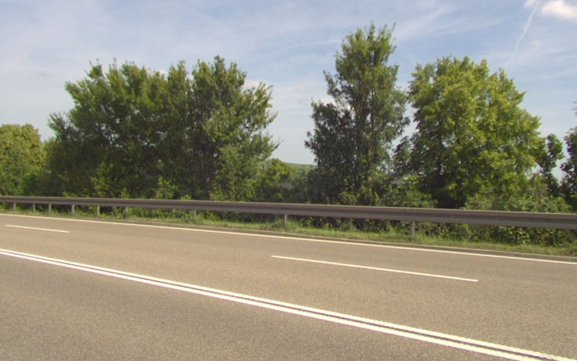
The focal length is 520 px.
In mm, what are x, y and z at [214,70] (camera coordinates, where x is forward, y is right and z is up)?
(22713, -3247, 4681)

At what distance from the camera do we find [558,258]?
33.9 ft

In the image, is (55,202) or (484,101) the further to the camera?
(55,202)

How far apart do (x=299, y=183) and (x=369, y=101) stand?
3.49 meters

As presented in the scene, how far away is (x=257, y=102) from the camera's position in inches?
856

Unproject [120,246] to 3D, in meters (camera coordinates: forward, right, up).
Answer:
(12.22, -3.97, -1.51)

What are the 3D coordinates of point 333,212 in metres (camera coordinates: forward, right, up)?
(14.19, 1.19, -0.84)

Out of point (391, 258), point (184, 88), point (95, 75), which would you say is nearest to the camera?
point (391, 258)

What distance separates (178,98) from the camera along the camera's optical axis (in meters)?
24.1

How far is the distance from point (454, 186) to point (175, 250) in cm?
858

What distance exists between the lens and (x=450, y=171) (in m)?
15.8

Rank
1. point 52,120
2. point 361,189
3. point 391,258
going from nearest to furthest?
point 391,258, point 361,189, point 52,120

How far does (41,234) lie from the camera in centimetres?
1520

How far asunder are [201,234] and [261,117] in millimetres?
9189

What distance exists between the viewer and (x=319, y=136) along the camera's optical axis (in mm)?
18380

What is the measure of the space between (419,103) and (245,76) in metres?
7.90

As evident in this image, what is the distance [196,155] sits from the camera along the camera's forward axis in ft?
76.2

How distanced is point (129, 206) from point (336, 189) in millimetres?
8159

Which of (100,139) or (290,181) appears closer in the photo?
(290,181)

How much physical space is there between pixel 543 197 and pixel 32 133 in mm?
54149

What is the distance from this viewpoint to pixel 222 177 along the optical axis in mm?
21632

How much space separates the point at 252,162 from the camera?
2080 cm
